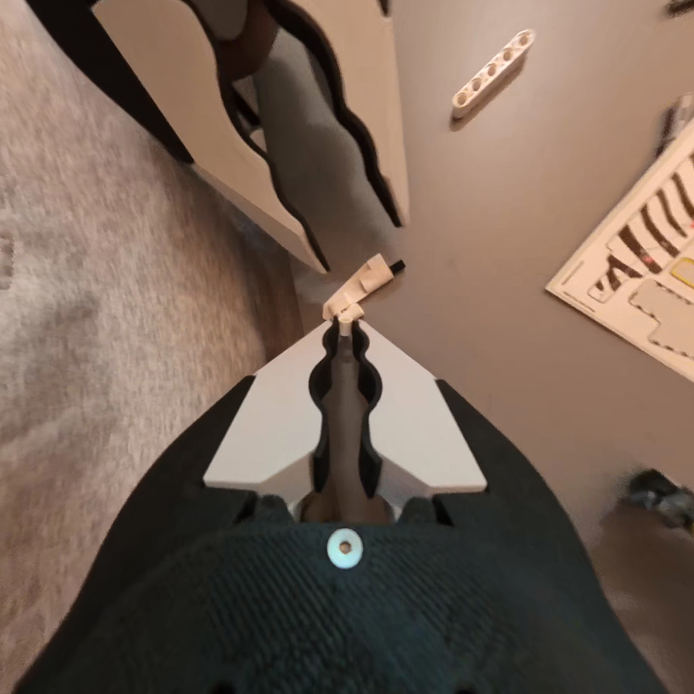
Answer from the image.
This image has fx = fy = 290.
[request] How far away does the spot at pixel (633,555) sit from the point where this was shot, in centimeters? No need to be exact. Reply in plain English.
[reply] That's 13 centimetres.
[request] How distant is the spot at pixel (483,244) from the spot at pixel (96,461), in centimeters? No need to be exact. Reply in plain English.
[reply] Just about 20 centimetres.
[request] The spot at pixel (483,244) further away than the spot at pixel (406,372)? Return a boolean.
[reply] True
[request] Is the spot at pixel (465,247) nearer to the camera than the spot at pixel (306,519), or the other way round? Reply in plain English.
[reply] The spot at pixel (465,247) sits closer.
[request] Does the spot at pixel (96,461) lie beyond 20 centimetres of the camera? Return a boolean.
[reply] False
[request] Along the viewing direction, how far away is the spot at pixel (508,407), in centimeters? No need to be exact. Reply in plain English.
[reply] Looks like 15 centimetres.
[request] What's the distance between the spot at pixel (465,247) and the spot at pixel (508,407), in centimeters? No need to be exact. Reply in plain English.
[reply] Looks like 8 centimetres.
